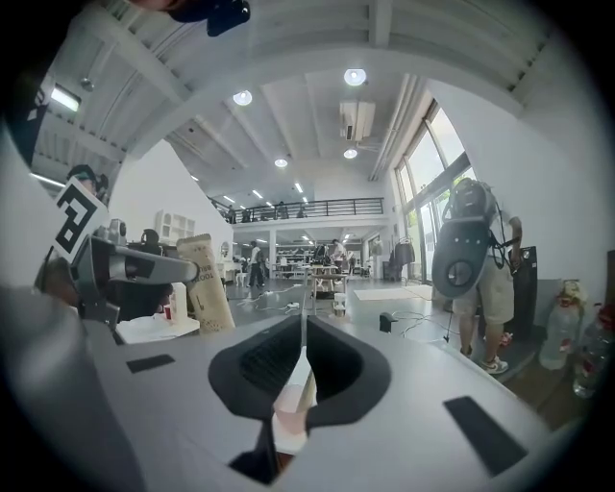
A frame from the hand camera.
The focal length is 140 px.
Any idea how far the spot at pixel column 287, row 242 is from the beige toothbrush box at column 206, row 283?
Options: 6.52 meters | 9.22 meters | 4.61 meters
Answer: 6.52 meters
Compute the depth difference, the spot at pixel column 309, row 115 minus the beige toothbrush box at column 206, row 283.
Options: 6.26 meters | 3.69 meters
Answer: 3.69 meters
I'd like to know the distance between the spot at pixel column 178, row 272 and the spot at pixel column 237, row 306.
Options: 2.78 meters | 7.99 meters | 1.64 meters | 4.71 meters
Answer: 2.78 meters
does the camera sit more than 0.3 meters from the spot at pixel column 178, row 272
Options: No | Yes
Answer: No
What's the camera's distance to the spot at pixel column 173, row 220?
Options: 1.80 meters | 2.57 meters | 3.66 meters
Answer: 2.57 meters
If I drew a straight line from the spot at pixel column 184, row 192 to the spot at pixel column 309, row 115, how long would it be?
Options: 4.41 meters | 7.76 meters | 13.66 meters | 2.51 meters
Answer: 4.41 meters
